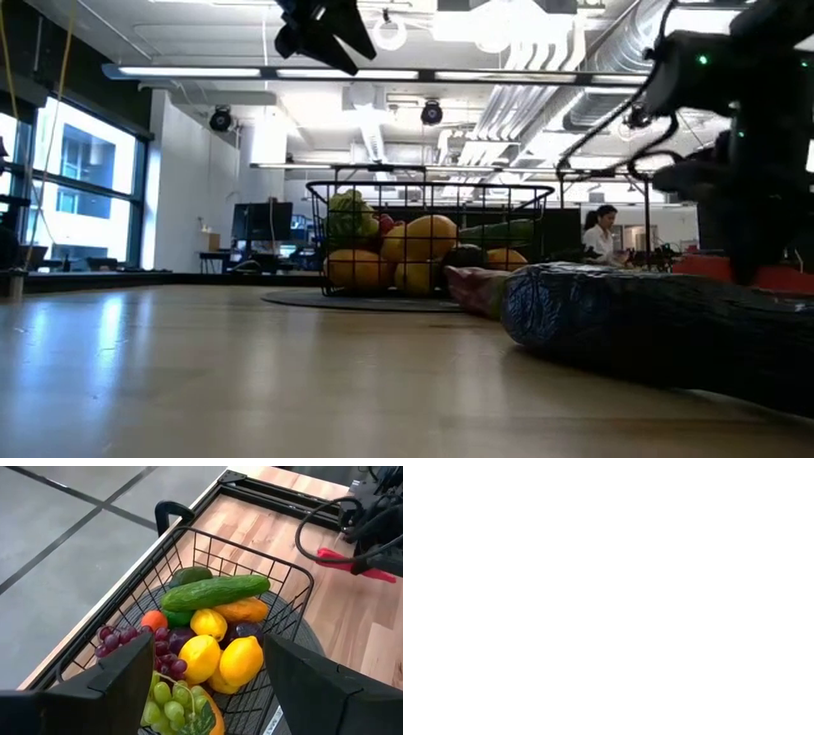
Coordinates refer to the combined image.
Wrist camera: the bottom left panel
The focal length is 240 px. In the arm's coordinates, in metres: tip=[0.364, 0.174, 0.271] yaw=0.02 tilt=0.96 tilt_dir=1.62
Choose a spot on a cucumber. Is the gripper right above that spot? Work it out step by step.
Cucumber: at (214, 592)
Spot straight below the gripper: (209, 716)
Offset right in the picture ≈ 0.014 m
Offset up in the picture ≈ 0.168 m
Picture right, in the arm's axes = (cos(yaw), sin(yaw)) = (cos(0.02), sin(0.02)) = (1.000, 0.020)
Picture up, in the arm's axes = (-sin(yaw), cos(yaw)) = (-0.020, 1.000)
Move = offset right × picture right + offset up × picture up = 0.014 × (1.000, 0.020) + 0.168 × (-0.020, 1.000) = (0.011, 0.168) m
New position = tip + move = (0.364, 0.174) + (0.011, 0.168) = (0.375, 0.342) m
Distance to move = √(0.011² + 0.168²) = 0.168 m
Lined up (within 0.02 m)? 0.168 ≥ 0.02, so no
